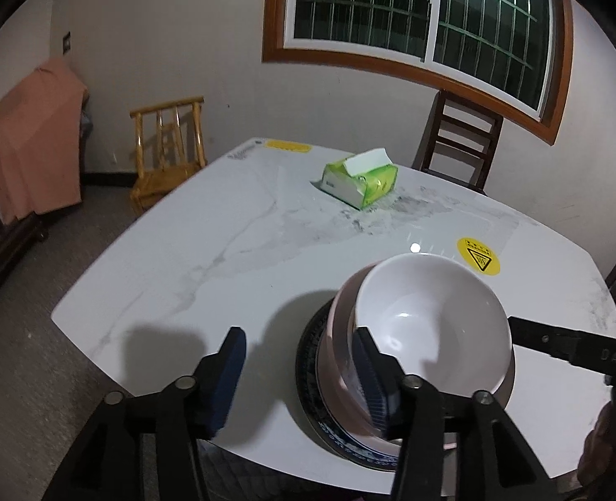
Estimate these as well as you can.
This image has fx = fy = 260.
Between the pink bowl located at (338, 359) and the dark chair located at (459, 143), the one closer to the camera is the pink bowl.
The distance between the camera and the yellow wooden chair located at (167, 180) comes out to 1.083 meters.
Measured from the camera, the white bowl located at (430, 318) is 0.188 meters away.
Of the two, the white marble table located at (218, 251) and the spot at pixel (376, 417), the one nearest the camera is the spot at pixel (376, 417).
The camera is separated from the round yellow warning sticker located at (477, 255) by 0.394 meters.
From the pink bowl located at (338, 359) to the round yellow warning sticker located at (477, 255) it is 0.400 meters.
